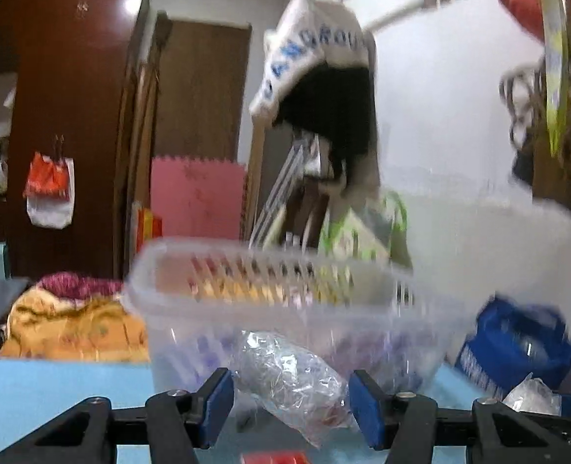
Q1. Does the photo show a light-blue tabletop? Answer yes or no.
A1. Yes.

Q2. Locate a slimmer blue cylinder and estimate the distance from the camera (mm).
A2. This image doesn't seem to have a slimmer blue cylinder in it.

Q3. What is the depth value of the spot at (532,217)? No need to be exact.
A3. Seen from the camera, the spot at (532,217) lies at a depth of 705 millimeters.

